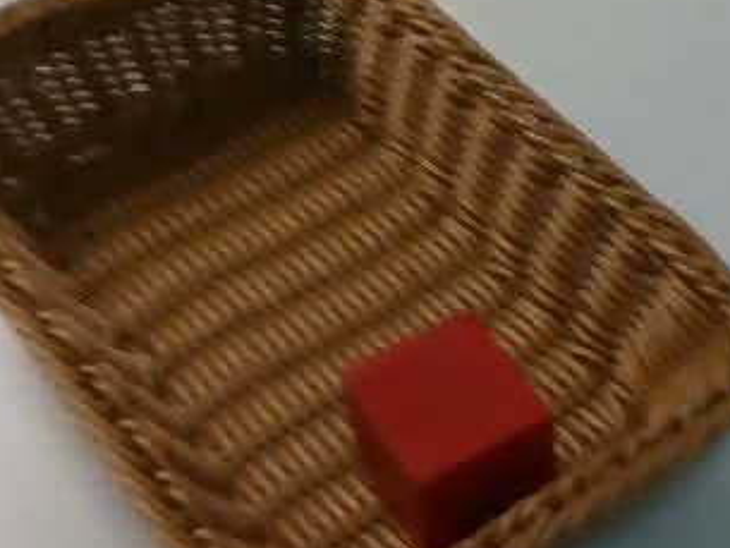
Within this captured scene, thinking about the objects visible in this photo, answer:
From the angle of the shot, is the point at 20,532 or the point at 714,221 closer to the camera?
the point at 20,532

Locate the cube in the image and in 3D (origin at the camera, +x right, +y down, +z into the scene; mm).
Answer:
[448,431], at (25, 47, 428)

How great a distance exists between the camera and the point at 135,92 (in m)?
0.58

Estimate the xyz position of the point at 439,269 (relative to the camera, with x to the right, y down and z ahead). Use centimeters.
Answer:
(2.8, -0.2, 54.9)

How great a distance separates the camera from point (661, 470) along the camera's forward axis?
0.43 meters

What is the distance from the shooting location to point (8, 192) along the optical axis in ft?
1.85

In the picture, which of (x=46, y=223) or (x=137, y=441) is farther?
(x=46, y=223)

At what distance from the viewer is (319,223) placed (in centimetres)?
56.7

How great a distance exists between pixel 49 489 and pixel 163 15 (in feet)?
0.62

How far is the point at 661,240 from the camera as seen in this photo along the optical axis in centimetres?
46.9

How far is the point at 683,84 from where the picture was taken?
0.62m

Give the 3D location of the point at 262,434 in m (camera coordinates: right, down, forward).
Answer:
(-0.035, 0.055, 0.502)

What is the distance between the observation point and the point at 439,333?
45.3 cm

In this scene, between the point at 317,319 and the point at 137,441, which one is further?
the point at 317,319

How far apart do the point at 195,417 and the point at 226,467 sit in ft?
0.08

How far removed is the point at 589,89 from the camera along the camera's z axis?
2.025ft

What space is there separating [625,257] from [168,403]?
166mm

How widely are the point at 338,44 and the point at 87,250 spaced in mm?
132
